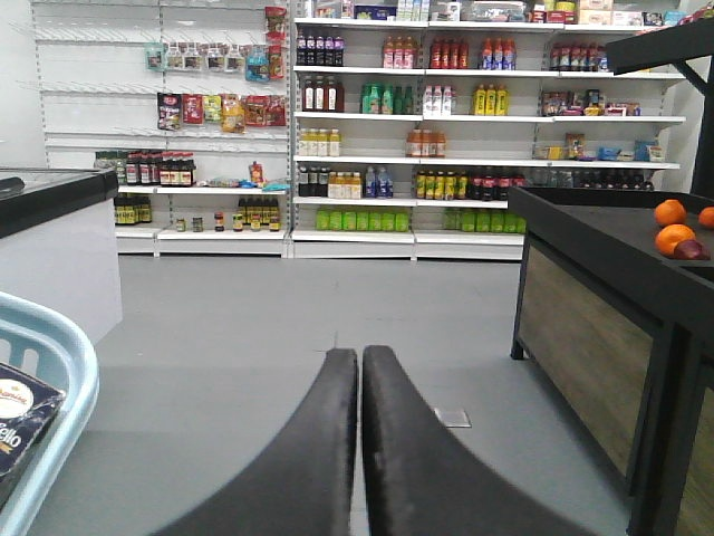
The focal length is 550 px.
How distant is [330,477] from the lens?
2.79 inches

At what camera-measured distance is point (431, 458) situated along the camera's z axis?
76 millimetres

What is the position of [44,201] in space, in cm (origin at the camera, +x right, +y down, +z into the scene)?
(-76.7, -12.0, 137.8)

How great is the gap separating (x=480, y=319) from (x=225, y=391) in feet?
4.440

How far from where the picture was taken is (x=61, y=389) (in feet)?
1.042

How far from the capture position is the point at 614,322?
4.914 ft

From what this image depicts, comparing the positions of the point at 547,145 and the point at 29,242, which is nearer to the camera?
the point at 29,242

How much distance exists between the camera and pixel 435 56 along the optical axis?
3.758m

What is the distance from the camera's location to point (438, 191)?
153.44 inches

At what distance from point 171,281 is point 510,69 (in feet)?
8.490

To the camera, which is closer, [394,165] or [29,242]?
[29,242]

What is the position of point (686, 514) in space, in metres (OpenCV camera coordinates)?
(0.691, 0.550, 1.156)

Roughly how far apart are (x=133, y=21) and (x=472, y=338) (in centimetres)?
315.2

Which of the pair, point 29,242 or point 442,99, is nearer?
point 29,242

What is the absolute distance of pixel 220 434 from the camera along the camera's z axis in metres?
1.793

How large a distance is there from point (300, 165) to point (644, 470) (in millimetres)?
3067

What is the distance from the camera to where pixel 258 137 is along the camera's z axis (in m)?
4.037
